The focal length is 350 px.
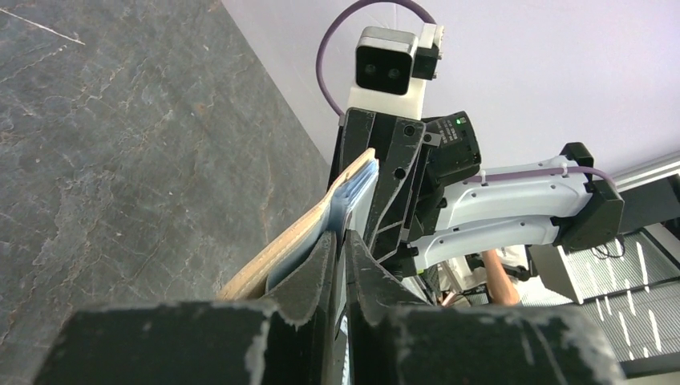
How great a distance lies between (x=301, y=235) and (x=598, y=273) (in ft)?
17.694

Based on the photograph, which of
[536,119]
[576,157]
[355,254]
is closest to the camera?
[355,254]

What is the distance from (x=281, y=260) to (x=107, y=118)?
0.289 m

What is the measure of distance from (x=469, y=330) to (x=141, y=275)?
0.316 m

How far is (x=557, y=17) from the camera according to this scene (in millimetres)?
589

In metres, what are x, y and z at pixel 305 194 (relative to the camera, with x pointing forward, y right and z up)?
(0.610, -0.070, -0.002)

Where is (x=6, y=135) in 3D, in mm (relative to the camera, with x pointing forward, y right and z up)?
(237, -234, 40)

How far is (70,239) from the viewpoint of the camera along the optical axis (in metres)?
0.248

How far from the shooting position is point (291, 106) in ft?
2.387

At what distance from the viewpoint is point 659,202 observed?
81.4 centimetres

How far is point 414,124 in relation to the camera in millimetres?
253

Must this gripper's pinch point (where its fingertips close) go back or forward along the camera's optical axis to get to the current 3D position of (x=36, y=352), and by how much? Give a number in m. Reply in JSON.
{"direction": "forward", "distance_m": 0.059}

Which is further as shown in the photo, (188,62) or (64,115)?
(188,62)

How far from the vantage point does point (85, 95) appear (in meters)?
0.302

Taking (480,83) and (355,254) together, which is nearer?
(355,254)

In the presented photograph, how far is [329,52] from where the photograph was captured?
66.4cm

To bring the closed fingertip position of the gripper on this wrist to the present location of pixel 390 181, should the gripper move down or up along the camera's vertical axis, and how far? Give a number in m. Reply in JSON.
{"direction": "up", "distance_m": 0.027}

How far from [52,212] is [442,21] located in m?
0.621

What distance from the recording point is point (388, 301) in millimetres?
76

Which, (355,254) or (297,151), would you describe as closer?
(355,254)

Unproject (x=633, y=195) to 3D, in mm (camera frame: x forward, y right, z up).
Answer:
(786, 659, -4)

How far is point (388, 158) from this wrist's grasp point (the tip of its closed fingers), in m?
0.111

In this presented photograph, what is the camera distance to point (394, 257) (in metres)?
0.474

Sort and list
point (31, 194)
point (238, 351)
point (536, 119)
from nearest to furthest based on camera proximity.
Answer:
point (238, 351) < point (31, 194) < point (536, 119)

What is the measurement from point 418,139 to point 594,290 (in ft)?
16.915

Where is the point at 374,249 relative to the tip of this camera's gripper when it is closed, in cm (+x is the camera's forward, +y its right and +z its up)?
(9.9, 2.2, -2.1)

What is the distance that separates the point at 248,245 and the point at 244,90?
0.269m
